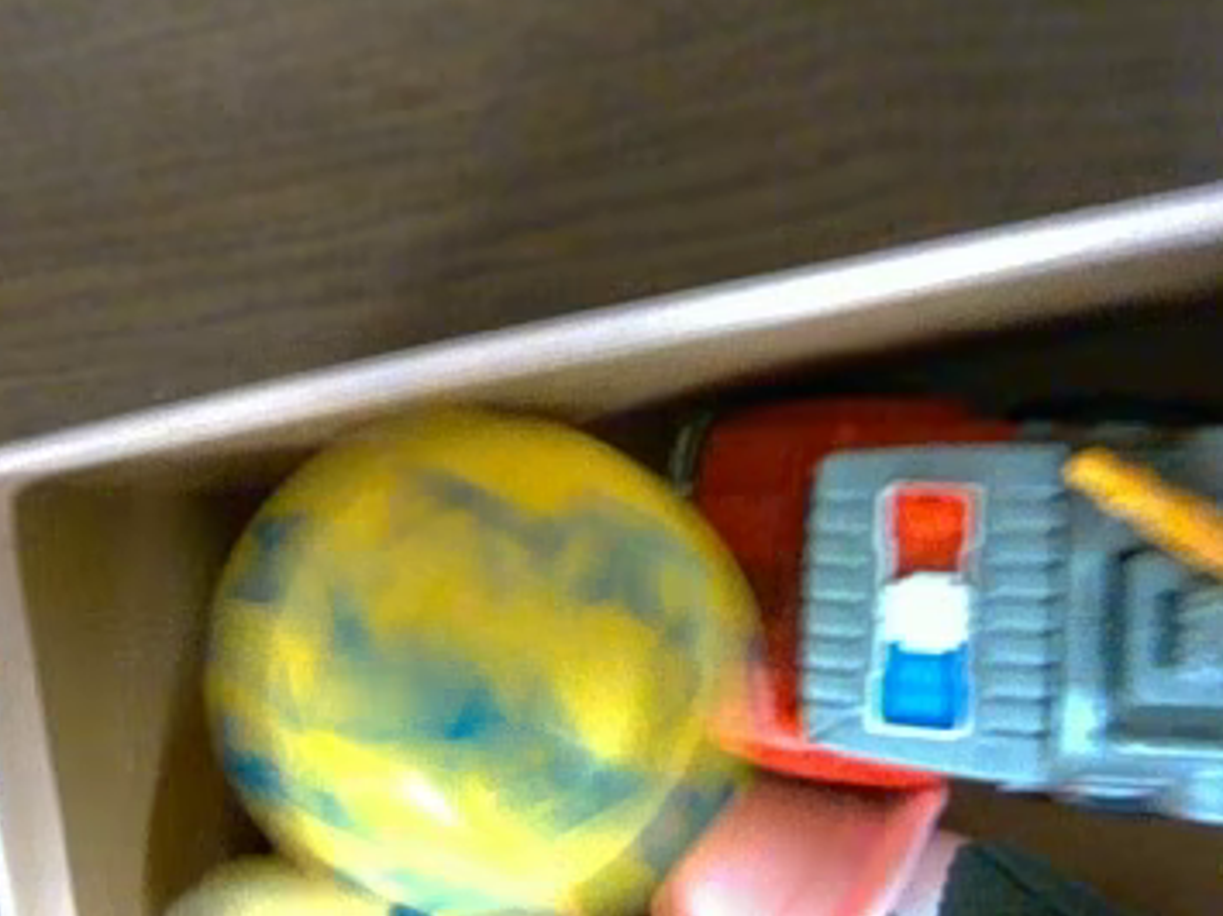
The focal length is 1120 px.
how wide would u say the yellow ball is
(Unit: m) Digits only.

0.072

